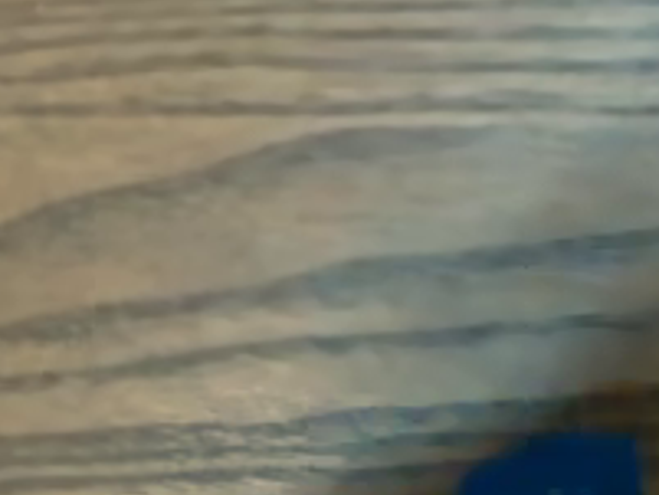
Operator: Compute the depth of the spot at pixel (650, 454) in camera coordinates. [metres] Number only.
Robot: 0.139
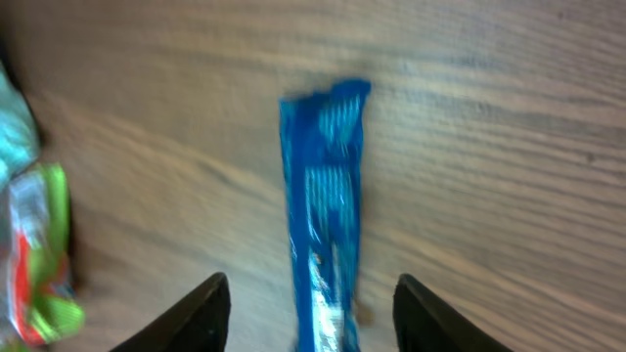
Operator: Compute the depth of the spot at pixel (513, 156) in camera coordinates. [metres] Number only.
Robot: 0.199
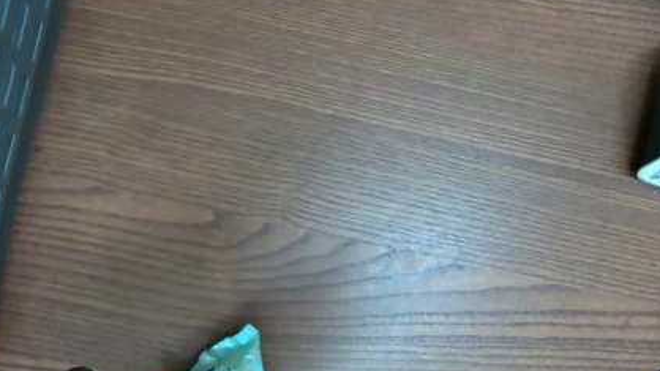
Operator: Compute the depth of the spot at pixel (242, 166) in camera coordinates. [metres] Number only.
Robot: 0.383
